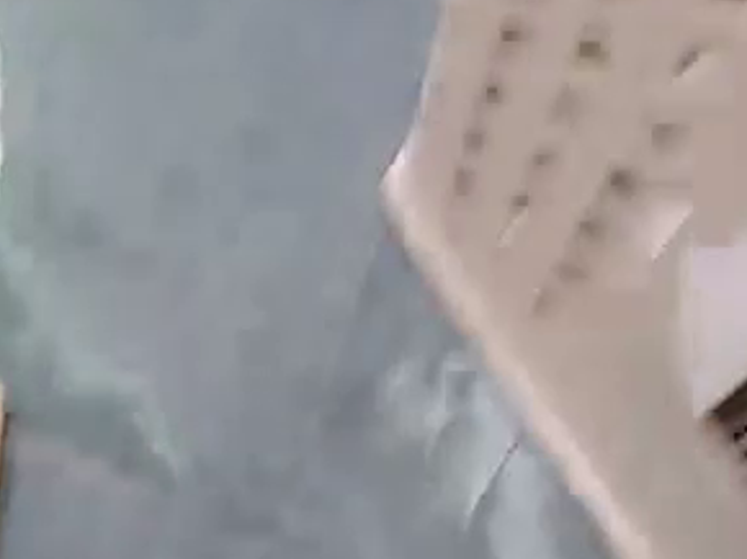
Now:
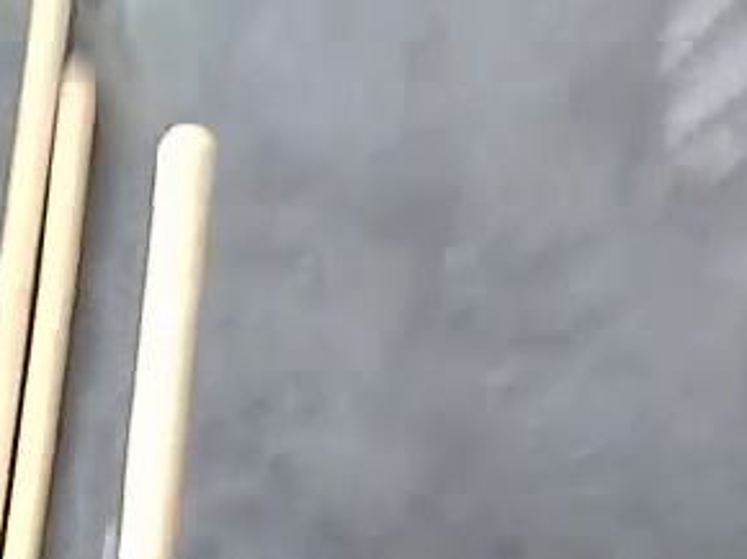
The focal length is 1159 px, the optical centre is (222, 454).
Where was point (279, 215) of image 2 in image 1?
[50, 451]
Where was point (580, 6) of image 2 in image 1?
[253, 319]
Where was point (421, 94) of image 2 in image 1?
[149, 373]
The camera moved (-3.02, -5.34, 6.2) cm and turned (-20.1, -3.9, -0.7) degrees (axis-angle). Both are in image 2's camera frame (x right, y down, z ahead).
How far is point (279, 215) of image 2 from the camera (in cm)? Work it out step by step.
In image 1: (50, 451)
Lens distortion: small
Corrected for the turn = (50, 451) rotated by (20.1, 3.9, 0.7) degrees = (125, 26)
Parallax in y = 26 − 215 = -189 px
Pixels from centre = 26 − 454 = -428 px
Depth = (focal length × move down − pixels from centre × move ahead) / parallax = (1159 × (-5.34) − (-428) × 6.2) / (-189) = (-6189.06 − (-2653.6)) / (-189) = -3535.46 / (-189) = 18.7 cm
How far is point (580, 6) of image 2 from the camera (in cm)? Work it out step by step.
In image 1: (253, 319)
Lens distortion: small
Corrected for the turn = (253, 319) rotated by (20.1, 3.9, 0.7) degrees = (346, -131)
Parallax in x = 346 − 580 = -234 px
Pixels from centre = 346 − 222 = 124 px
Depth = (focal length × move right − pixels from centre × move ahead) / parallax = (1159 × (-3.02) − 124 × 6.2) / (-234) = (-3500.18 − 768.8) / (-234) = -4268.98 / (-234) = 18.2 cm
